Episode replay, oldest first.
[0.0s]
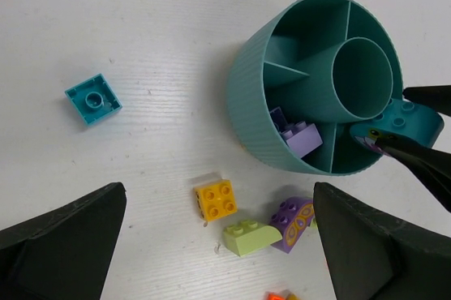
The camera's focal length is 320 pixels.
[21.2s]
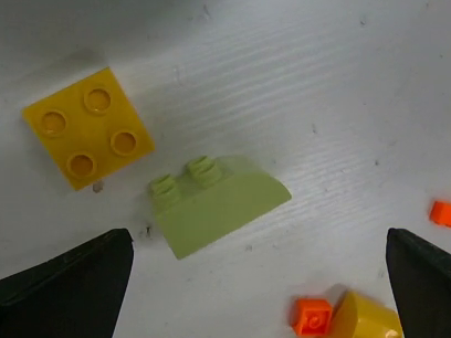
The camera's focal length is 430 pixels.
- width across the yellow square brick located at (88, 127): 3.1 centimeters.
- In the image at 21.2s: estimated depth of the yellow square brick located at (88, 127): 14.4 centimeters.
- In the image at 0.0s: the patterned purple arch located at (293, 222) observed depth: 31.4 centimeters.
